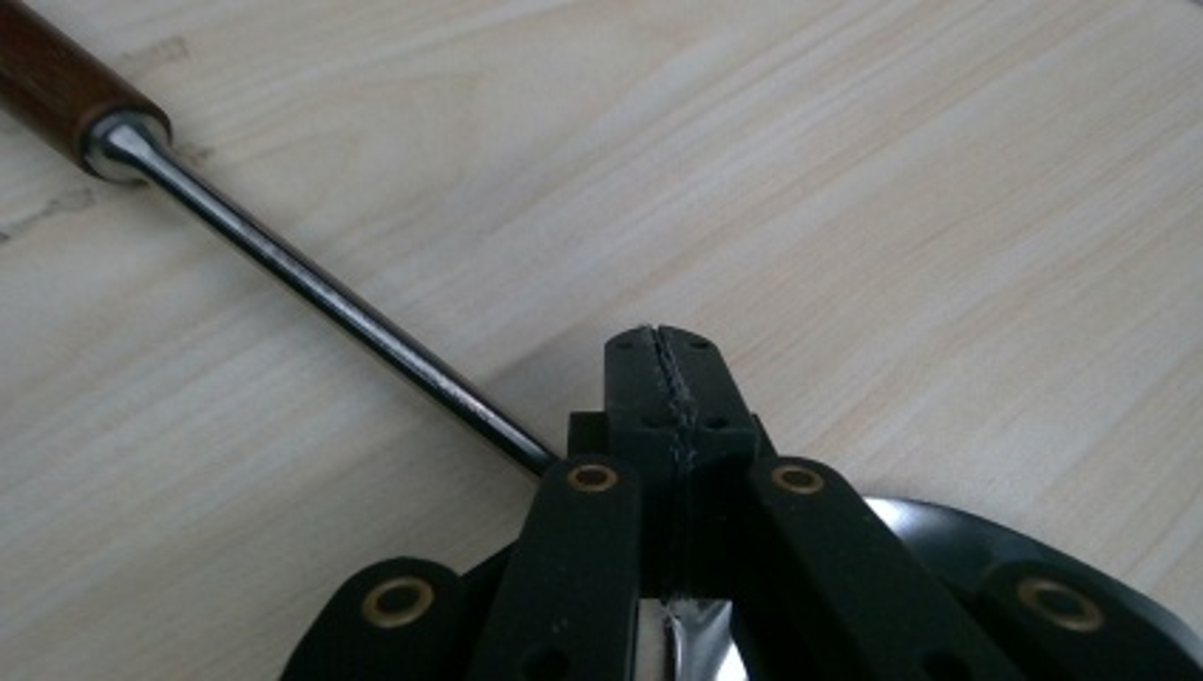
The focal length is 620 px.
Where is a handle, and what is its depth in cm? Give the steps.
Location: (63, 92)
Opposite edges: (35, 129), (90, 57)
Size in the image = sqrt((90 - 35)^2 + (129 - 57)^2) = 91 px
Physical size: about 1.7 cm
Depth = focal length * physical size / size in the image = 620 * 1.7 / 91 = 11.6 cm
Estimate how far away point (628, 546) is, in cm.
6.0
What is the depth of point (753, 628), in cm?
7.3
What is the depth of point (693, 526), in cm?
7.9
